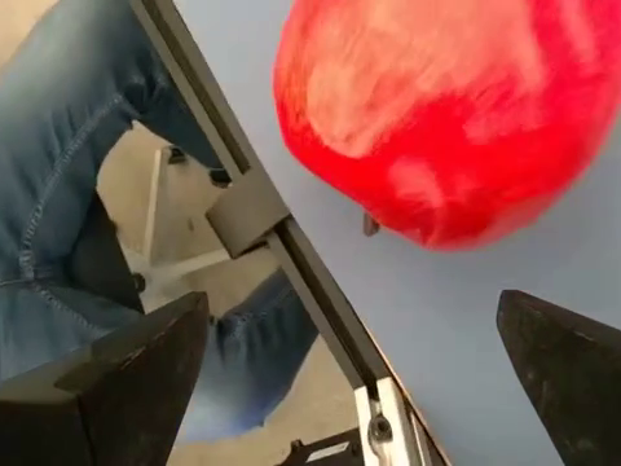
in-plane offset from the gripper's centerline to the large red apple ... right by 0.017 m, up by 0.052 m
